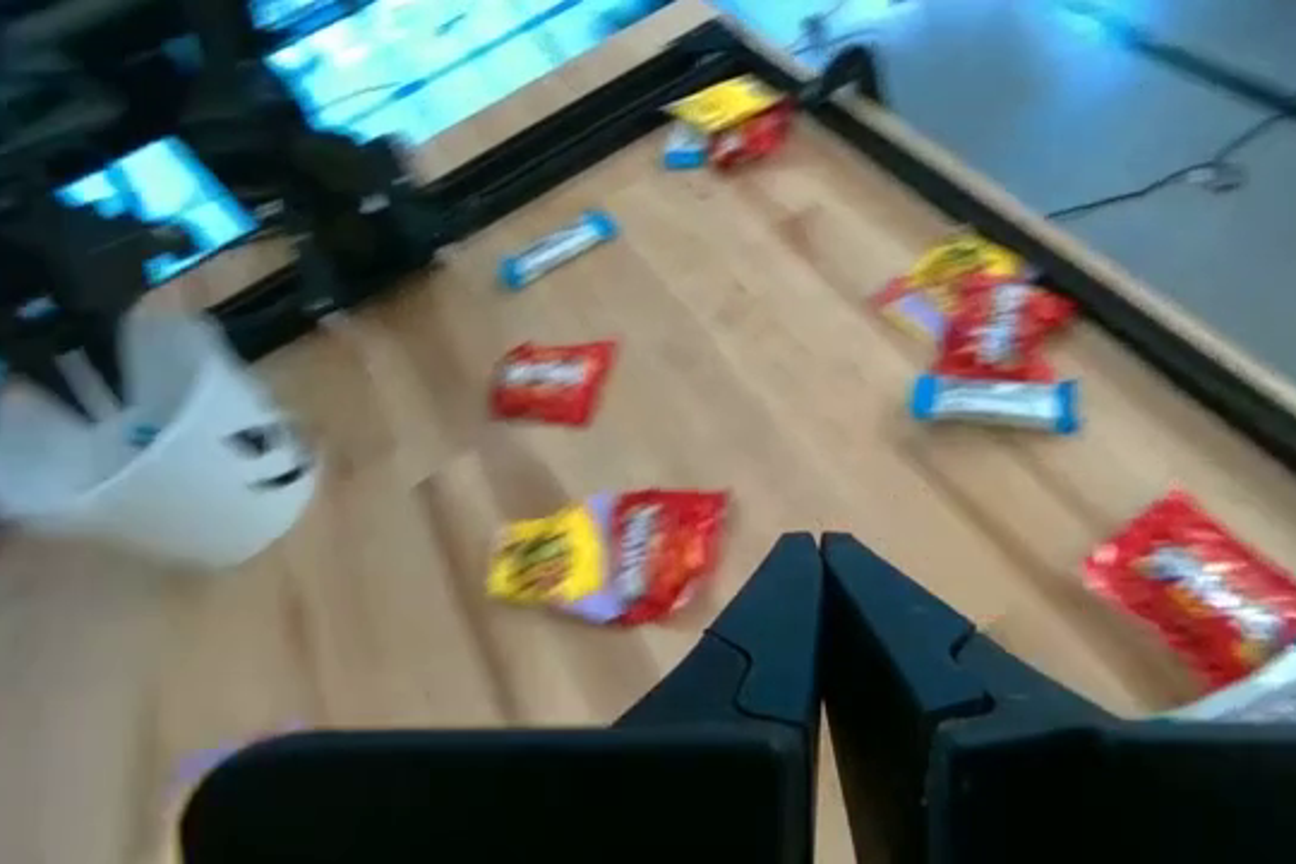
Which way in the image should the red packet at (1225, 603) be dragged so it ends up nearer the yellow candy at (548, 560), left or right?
left
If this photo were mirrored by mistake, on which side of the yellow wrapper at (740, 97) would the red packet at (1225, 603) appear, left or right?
left
